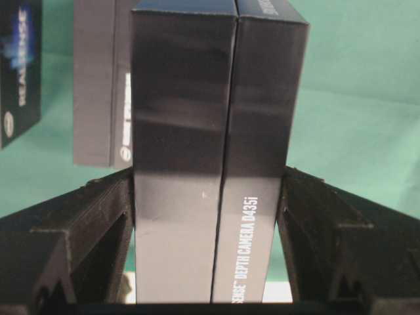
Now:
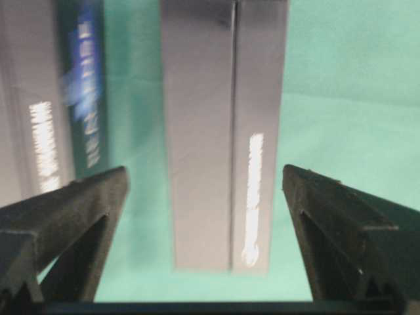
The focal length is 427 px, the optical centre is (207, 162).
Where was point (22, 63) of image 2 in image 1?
[123, 49]
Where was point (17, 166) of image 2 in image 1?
[110, 112]
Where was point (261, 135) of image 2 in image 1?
hidden
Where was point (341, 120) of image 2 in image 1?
[307, 104]
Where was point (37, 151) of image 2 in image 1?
[123, 102]
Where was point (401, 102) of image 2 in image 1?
[346, 93]
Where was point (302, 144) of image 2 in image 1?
hidden
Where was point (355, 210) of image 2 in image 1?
on the gripper
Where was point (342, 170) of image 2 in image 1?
[308, 140]
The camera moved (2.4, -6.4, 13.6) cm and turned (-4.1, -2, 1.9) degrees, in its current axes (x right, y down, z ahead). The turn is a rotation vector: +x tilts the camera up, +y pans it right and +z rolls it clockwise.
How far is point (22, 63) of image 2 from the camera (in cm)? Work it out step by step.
In image 1: (123, 49)
Lens distortion: small
Corrected for the turn = (123, 49) rotated by (4.1, 2, -1.9) degrees = (132, 19)
Parallax in x = 132 - 22 = 110 px
Pixels from centre = 132 - 207 = -75 px
Depth = (focal length * move right - pixels from centre * move ahead) / parallax = (427 * 2.4 - (-75) * 13.6) / 110 = (1024.8 - (-1020)) / 110 = 2044.8 / 110 = 18.6 cm
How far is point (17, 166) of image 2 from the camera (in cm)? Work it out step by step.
In image 1: (110, 112)
Lens distortion: small
Corrected for the turn = (110, 112) rotated by (4.1, 2, -1.9) degrees = (122, 84)
Parallax in x = 122 - 17 = 105 px
Pixels from centre = 122 - 207 = -85 px
Depth = (focal length * move right - pixels from centre * move ahead) / parallax = (427 * 2.4 - (-85) * 13.6) / 105 = (1024.8 - (-1156)) / 105 = 2180.8 / 105 = 20.8 cm
